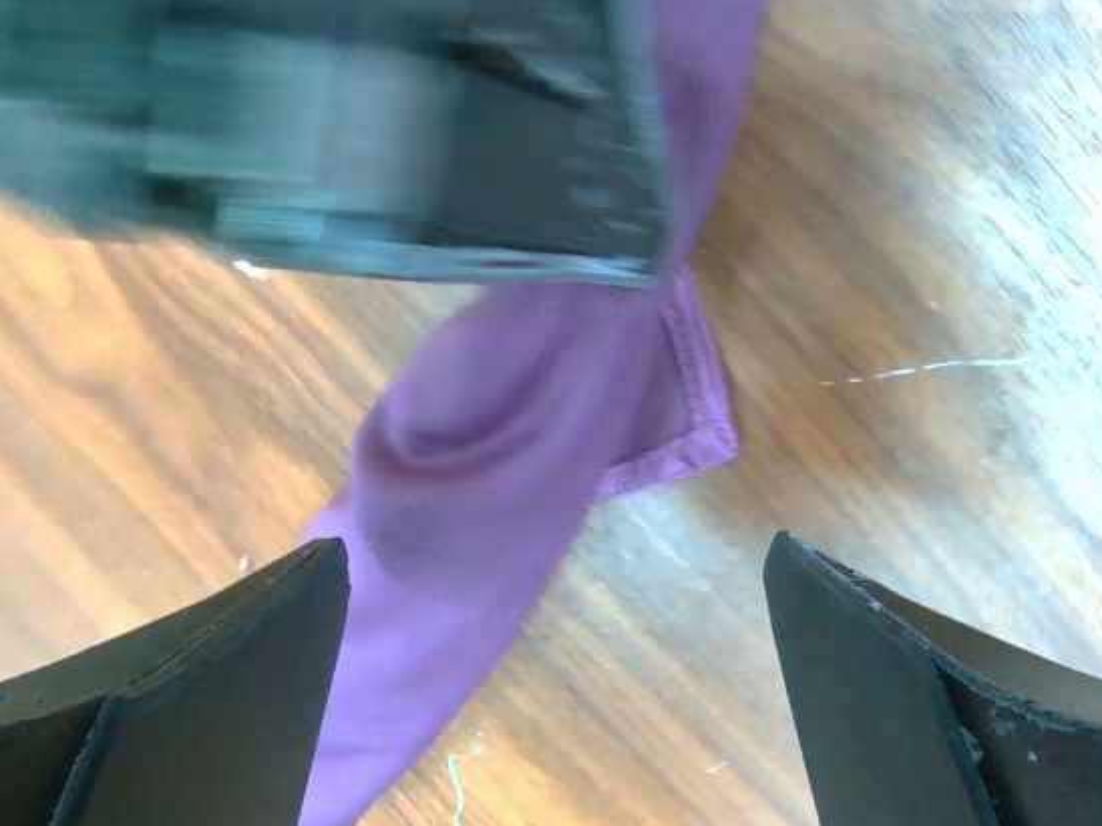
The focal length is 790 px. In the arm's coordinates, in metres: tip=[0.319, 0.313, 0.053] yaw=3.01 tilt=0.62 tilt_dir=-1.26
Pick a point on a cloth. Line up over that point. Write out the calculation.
Cloth: pixel (556, 396)
Where the gripper would land: (597, 494)
Gap right in the picture ≈ -0.007 m
Gap up in the picture ≈ 0.024 m
Picture right, in the arm's axes = (cos(yaw), sin(yaw)) = (cos(3.01), sin(3.01)) = (-0.991, 0.131)
Picture up, in the arm's axes = (-sin(yaw), cos(yaw)) = (-0.131, -0.991)
Move = gap right · picture right + gap up · picture up = -0.007 · (-0.991, 0.131) + 0.024 · (-0.131, -0.991) = (0.004, -0.025) m
Target = tip + move = (0.319, 0.313) + (0.004, -0.025) = (0.323, 0.288) m
Length of the move = √(0.004² + (-0.025)²) = 0.025 m
Lined up already (within 0.02 m)? 0.025 ≥ 0.02, so no
